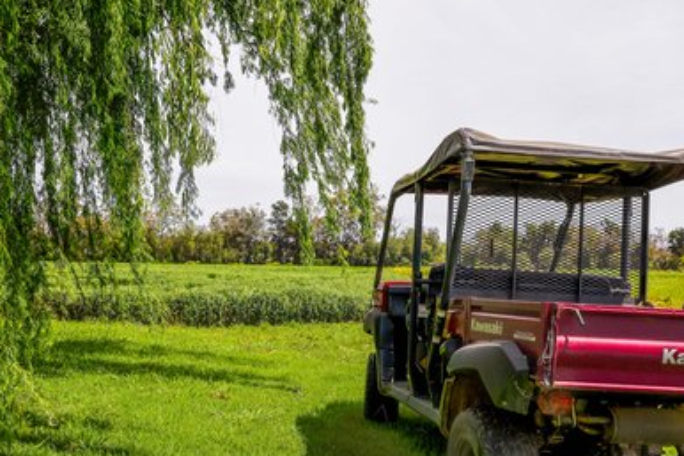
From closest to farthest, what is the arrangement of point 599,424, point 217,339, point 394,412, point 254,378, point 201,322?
point 599,424, point 394,412, point 254,378, point 217,339, point 201,322

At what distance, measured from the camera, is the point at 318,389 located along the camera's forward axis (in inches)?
360

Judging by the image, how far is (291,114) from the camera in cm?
787

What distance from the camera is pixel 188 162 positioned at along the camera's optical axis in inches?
297

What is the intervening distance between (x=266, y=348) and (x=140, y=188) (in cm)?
839

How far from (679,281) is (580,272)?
18816mm

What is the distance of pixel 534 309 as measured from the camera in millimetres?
4202

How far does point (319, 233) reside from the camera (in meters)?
8.28

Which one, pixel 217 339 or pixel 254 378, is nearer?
pixel 254 378

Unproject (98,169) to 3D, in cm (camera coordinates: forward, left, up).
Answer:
(657, 241, 57)

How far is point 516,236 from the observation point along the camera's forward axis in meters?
6.08

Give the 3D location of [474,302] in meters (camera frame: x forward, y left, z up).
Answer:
(5.01, -0.91, -0.54)

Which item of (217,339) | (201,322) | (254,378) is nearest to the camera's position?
(254,378)

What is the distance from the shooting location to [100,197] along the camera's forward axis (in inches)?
263

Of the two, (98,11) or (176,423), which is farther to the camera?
(176,423)

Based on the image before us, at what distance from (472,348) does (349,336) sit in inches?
505

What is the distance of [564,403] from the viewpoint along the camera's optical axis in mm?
3843

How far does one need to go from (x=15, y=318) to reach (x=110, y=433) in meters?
1.74

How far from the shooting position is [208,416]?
686cm

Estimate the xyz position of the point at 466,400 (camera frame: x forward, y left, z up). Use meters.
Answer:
(4.88, -0.85, -1.21)

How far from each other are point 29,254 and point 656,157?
460 centimetres

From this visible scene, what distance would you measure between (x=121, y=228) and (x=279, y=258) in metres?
68.0

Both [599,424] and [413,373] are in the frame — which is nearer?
[599,424]
